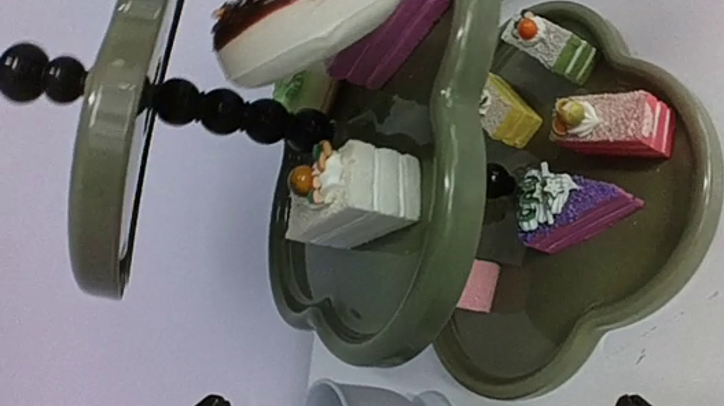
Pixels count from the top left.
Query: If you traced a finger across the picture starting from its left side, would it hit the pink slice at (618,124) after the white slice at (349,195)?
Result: yes
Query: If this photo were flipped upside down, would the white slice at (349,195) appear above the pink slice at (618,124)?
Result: yes
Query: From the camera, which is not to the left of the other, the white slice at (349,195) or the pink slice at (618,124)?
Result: the pink slice
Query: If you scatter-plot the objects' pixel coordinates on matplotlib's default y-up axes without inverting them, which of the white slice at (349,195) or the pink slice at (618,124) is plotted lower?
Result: the pink slice
